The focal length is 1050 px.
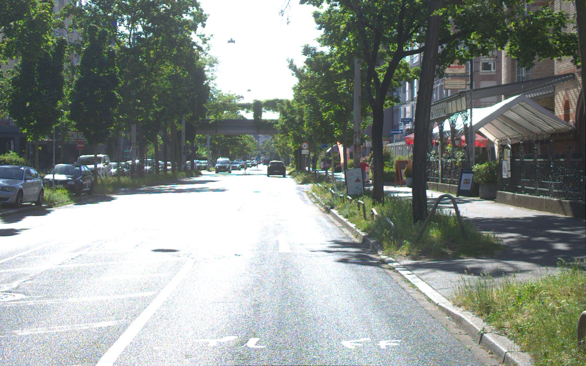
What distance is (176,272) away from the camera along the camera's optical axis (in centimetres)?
1465

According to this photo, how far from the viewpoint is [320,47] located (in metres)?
41.2

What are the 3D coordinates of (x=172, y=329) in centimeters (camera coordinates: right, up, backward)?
(-108, -137, -956)

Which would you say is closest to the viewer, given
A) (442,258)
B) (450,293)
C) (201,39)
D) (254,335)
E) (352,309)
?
(254,335)

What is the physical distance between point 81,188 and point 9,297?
1366 inches

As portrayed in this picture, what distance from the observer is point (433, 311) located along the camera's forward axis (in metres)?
11.0

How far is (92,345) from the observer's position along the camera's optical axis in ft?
29.0

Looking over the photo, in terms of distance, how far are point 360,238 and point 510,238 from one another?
425 centimetres

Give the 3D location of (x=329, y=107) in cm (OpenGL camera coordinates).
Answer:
(182, 333, -4902)

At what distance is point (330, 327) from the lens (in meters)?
9.87

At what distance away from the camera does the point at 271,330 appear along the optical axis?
9.69m

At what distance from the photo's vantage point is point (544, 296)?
10015 millimetres

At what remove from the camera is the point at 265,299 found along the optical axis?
11.8 meters

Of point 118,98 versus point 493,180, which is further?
point 118,98

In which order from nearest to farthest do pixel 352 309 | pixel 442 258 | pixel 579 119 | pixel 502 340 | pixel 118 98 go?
pixel 502 340 → pixel 352 309 → pixel 442 258 → pixel 579 119 → pixel 118 98

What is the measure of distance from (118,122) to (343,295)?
42136 millimetres

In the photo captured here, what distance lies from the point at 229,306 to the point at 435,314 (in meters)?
2.19

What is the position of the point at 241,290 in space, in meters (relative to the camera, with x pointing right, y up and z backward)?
(-0.60, -1.33, -12.67)

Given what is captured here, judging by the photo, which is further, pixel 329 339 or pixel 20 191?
pixel 20 191

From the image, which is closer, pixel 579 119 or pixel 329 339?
pixel 329 339

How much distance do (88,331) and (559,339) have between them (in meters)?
4.17

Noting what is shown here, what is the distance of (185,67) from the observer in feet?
236

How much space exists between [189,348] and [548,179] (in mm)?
19941
